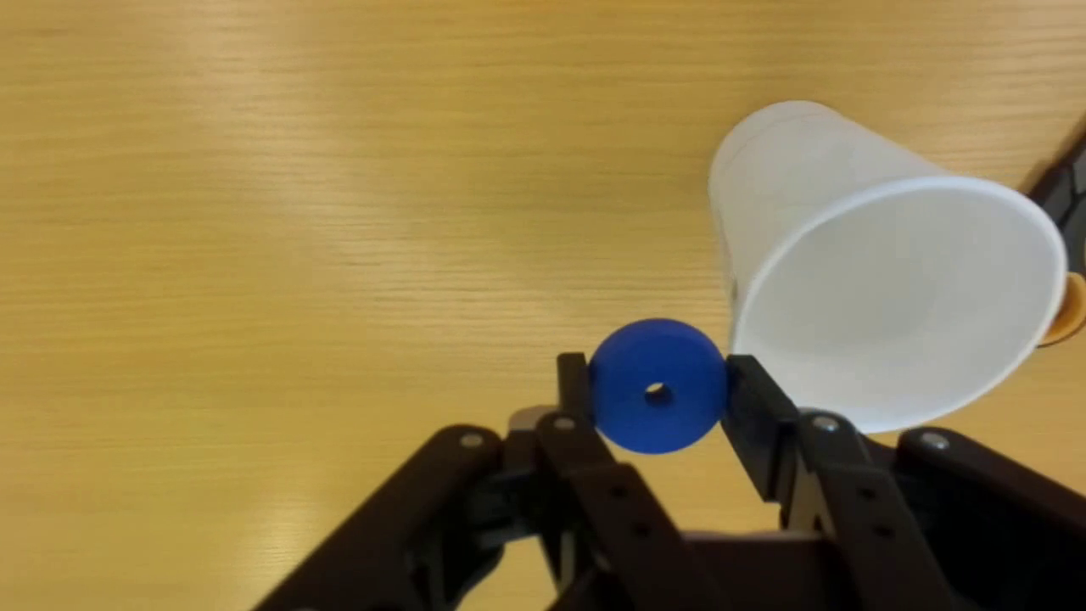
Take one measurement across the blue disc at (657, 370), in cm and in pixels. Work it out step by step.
Physical size ≈ 3.6 cm
Edges: (657, 319), (657, 454)
Size in pixels = 454 − 319 = 135 px
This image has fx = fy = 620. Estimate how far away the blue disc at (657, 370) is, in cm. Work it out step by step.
Distance = focal length × physical size / size in pixels = 620 × 3.6 / 135 = 16.5 cm
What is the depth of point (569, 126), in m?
0.252
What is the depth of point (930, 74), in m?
0.239
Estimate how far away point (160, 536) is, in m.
0.421
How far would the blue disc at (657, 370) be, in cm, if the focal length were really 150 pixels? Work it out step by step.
Distance = focal length × physical size / size in pixels = 150 × 3.6 / 135 = 4.0 cm
